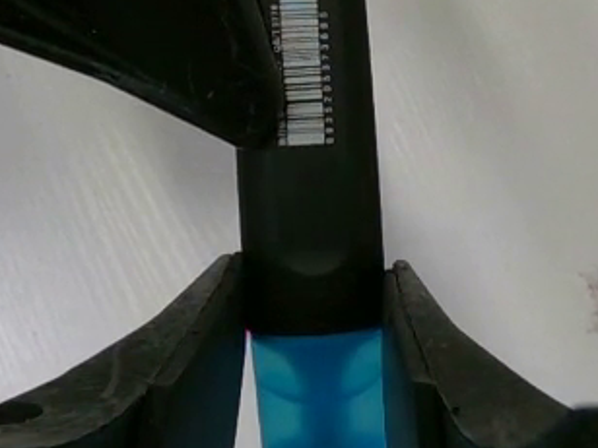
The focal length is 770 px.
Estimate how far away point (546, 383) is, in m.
0.318
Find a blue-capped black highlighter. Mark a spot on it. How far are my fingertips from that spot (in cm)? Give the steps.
Where the fingertips would meet: at (313, 276), depth ≈ 14.9 cm
Blue-capped black highlighter: at (311, 204), depth ≈ 13.4 cm
Ahead = object depth - fingertip depth = 13.4 - 14.9 = -1.5 cm
Right of the fingertips ≈ 0.0 cm
Down from the fingertips ≈ -1.5 cm
Distance = √(ahead² + right² + down²) = √((-1.5)² + 0.0² + (-1.5)²) = 2.1 cm
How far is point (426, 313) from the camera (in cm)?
11.2
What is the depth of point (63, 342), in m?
0.320
